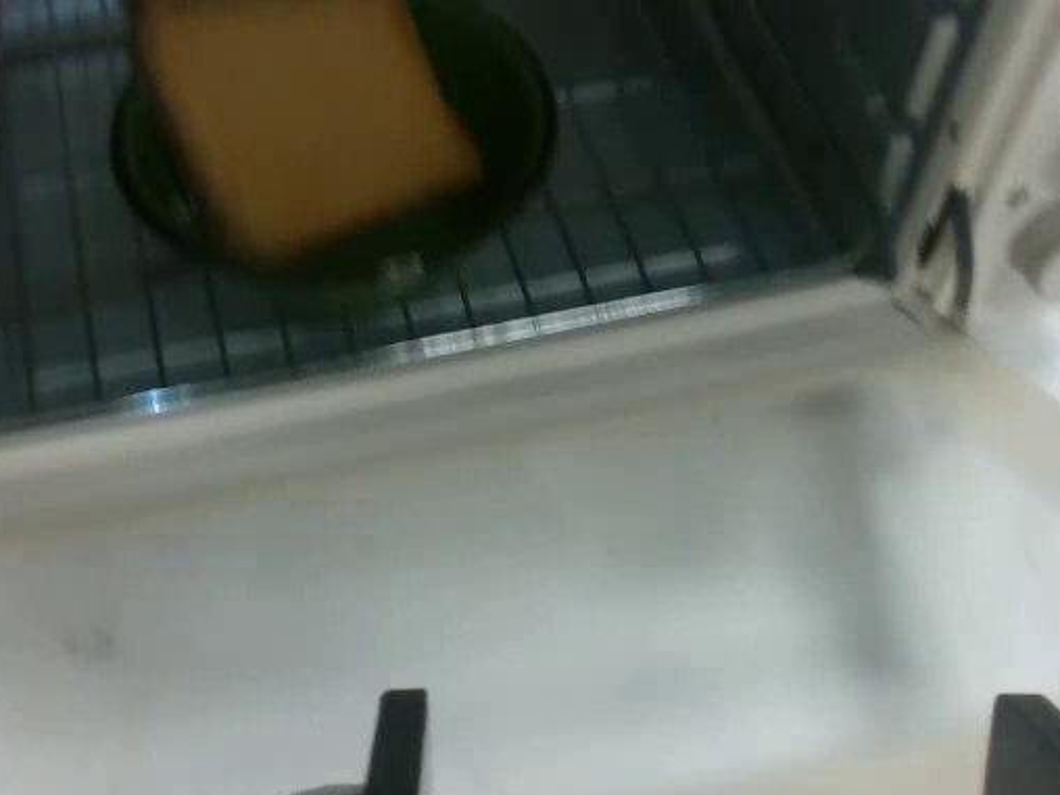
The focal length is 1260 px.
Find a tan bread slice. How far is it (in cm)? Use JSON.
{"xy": [311, 119], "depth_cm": 46.7}
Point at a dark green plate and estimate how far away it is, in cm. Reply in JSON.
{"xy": [493, 78], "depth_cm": 48.3}
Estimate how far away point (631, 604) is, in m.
0.47
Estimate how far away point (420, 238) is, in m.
0.48
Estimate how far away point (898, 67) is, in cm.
46.1
